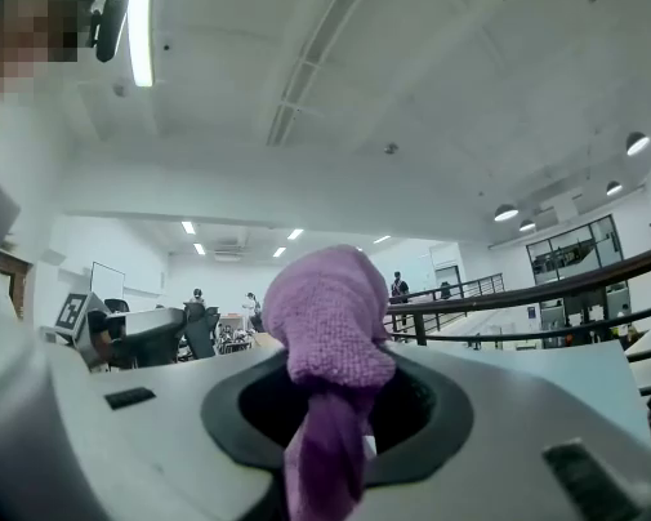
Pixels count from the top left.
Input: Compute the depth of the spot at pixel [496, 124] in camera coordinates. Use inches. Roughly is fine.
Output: 77 inches or so.
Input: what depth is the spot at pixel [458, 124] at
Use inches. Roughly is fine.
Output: Estimated at 85 inches.
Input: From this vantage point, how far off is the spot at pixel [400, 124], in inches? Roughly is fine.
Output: I'd estimate 93 inches.
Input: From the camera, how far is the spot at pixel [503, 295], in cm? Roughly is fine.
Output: Roughly 76 centimetres from the viewpoint.
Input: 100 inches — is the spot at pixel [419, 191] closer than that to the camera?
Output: no
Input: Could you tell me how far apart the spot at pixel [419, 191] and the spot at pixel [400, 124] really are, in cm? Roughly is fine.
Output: Looks like 159 centimetres.
